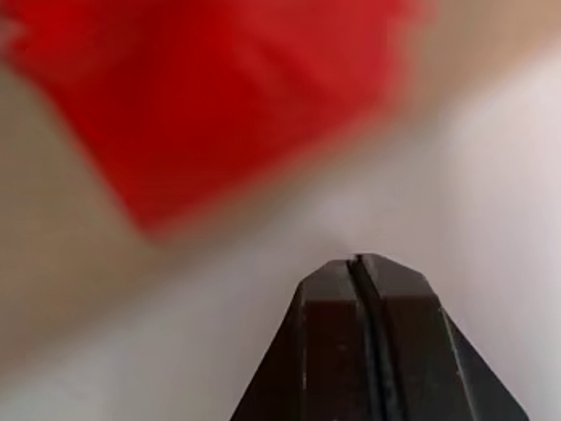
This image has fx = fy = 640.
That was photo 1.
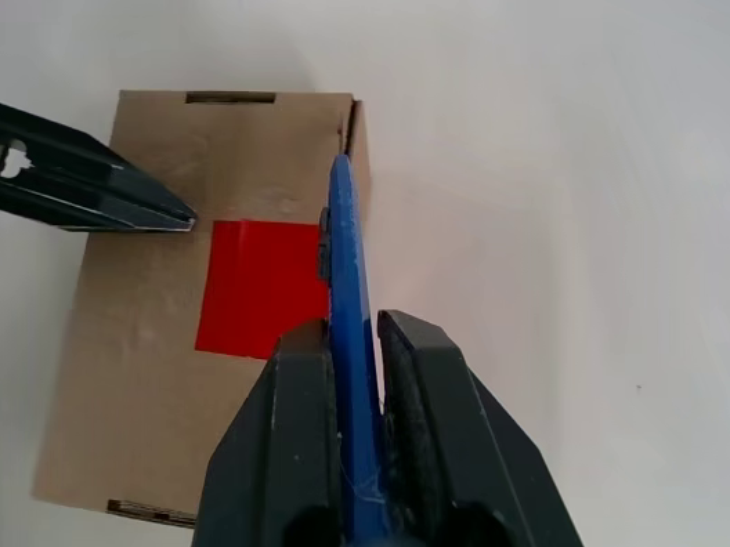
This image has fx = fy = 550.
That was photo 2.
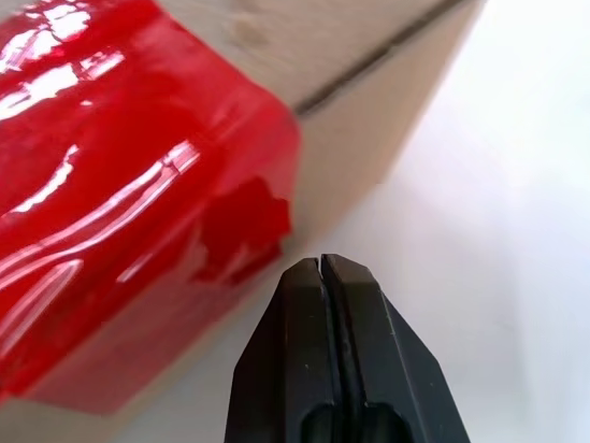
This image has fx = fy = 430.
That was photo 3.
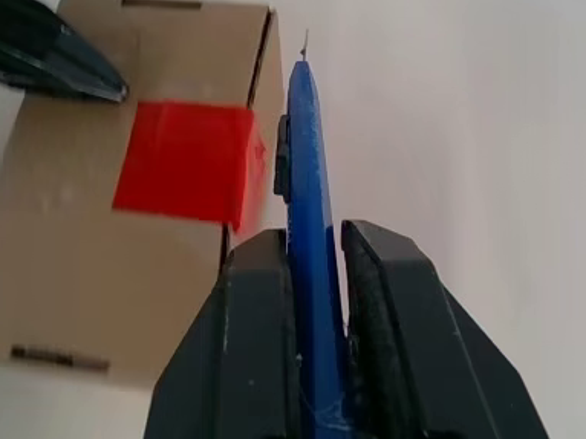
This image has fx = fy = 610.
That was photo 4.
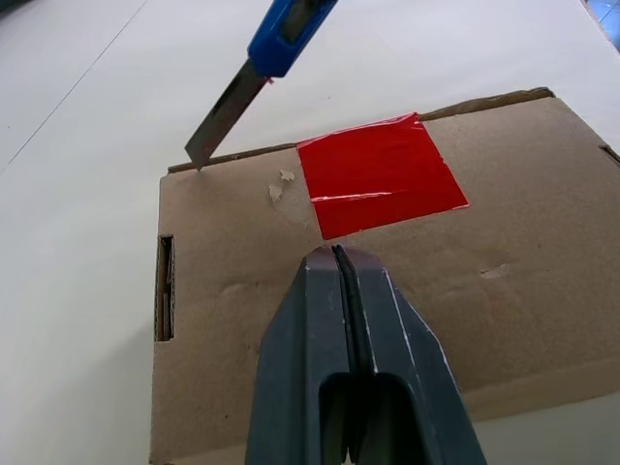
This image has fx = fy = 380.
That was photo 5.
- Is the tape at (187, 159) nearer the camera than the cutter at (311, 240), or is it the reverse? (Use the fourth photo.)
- the cutter
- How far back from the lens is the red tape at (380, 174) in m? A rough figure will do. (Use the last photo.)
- 0.13 meters
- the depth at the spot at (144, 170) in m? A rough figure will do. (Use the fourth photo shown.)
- 0.21 meters
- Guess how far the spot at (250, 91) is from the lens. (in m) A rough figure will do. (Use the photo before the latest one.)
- 0.22 meters
